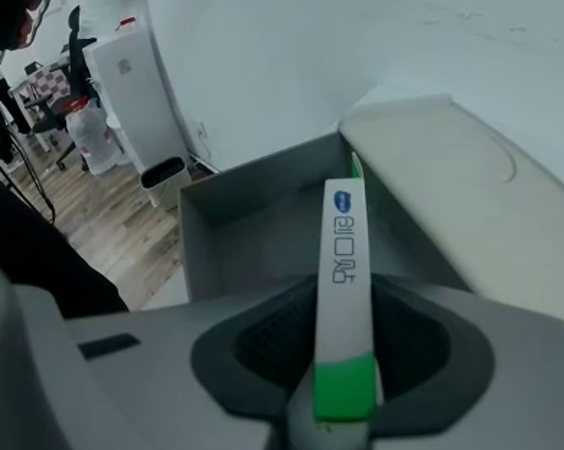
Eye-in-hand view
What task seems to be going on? The gripper seems to be moving a small package into or out of a grey bin.
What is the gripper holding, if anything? A white and green box
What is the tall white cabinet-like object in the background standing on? A wood-look floor
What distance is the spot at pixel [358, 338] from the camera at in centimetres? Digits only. 8.8
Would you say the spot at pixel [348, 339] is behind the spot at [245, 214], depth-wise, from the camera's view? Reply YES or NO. NO
